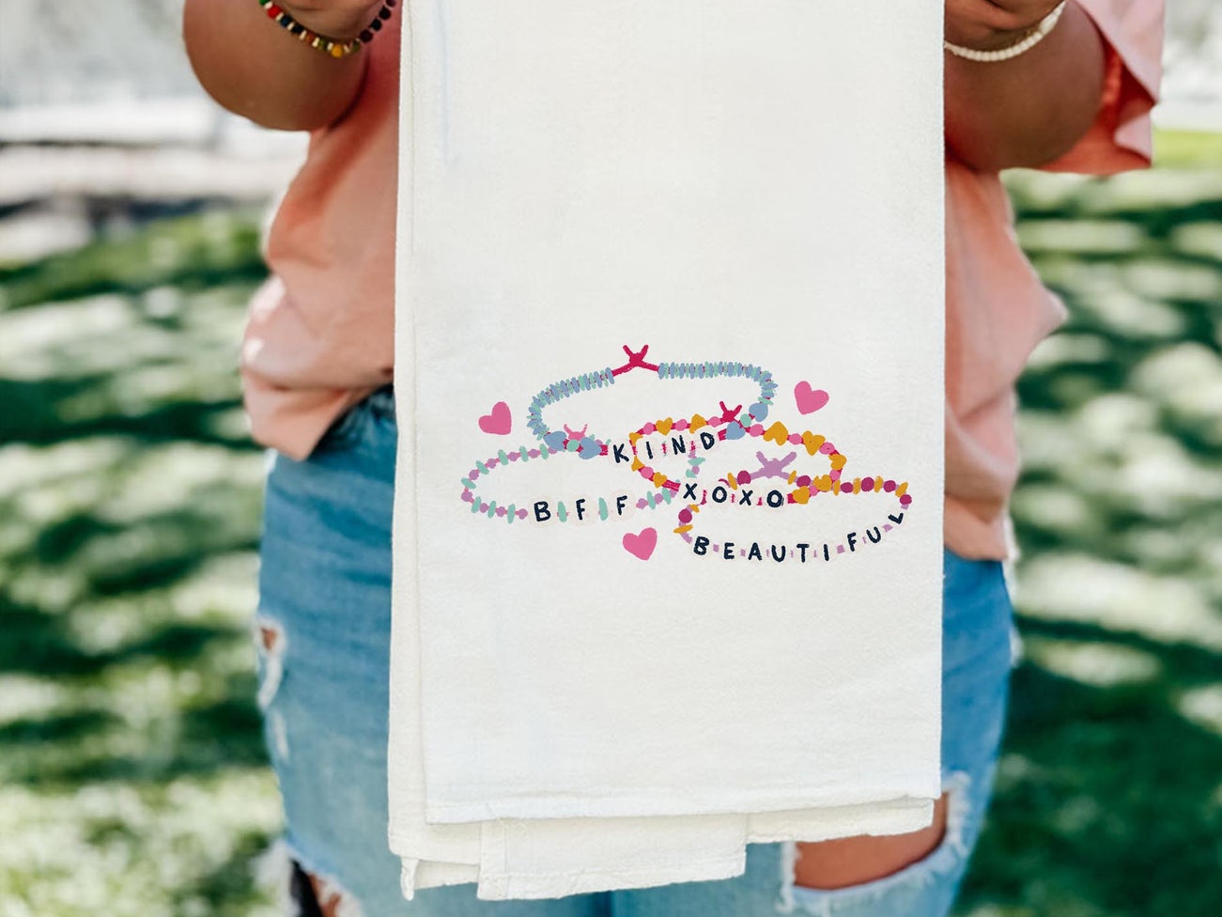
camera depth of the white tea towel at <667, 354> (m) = 1.3
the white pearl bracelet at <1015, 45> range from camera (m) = 1.4
